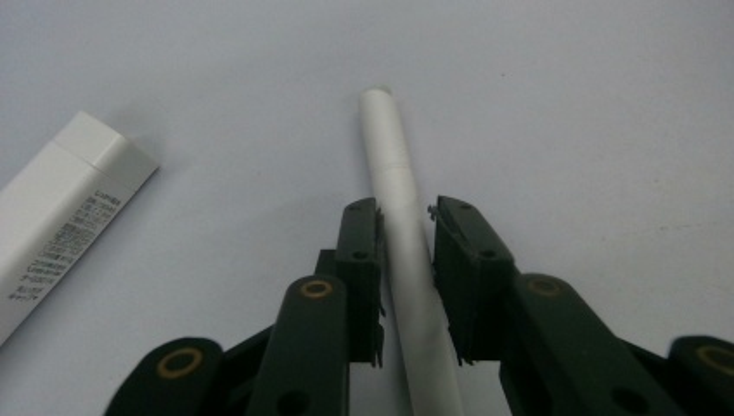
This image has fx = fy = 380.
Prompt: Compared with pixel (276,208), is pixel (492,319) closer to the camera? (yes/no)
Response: yes

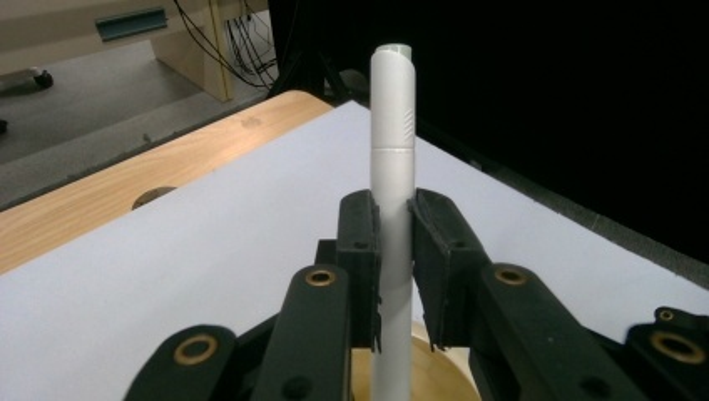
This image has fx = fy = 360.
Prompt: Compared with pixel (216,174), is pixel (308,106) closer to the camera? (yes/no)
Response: no

